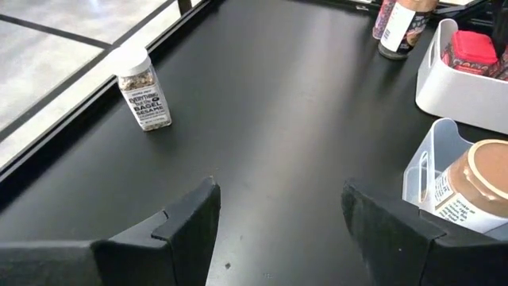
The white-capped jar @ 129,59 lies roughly 27.0cm from the fingertips.
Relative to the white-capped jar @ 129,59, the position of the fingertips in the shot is lower.
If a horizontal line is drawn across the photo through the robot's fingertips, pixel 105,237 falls below it.
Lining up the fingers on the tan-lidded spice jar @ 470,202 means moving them 16.0cm to the right and 5.6cm down.
